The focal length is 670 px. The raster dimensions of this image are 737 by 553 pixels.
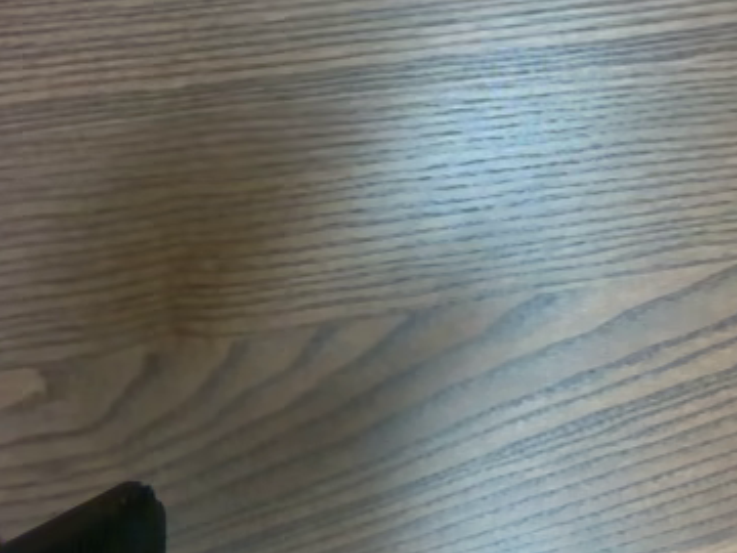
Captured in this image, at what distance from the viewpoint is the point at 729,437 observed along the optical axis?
25.6cm

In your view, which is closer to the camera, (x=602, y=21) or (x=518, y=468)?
(x=602, y=21)

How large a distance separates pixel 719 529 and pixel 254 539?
192mm

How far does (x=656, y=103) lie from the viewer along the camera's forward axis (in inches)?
9.38

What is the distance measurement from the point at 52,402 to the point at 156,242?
69 millimetres

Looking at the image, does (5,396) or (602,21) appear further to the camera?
(5,396)

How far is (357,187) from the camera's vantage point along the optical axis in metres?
0.245

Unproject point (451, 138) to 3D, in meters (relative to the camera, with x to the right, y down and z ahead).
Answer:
(0.031, -0.050, 0.242)

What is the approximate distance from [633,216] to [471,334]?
0.078m

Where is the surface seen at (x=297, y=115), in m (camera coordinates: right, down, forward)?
(-0.024, -0.057, 0.242)

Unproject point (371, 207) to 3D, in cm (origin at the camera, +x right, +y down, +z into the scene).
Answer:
(0.2, -2.5, 24.6)

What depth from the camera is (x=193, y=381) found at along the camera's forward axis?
0.839ft

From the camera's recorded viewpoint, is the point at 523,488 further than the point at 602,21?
Yes

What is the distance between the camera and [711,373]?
0.252m

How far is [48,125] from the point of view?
0.804ft

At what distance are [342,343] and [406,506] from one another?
0.070 metres

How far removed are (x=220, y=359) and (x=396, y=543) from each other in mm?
99

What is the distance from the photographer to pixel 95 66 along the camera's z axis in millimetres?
242

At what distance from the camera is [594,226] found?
0.245 metres

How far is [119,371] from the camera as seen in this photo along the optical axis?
0.839 ft

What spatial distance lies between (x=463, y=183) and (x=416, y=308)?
1.96 inches
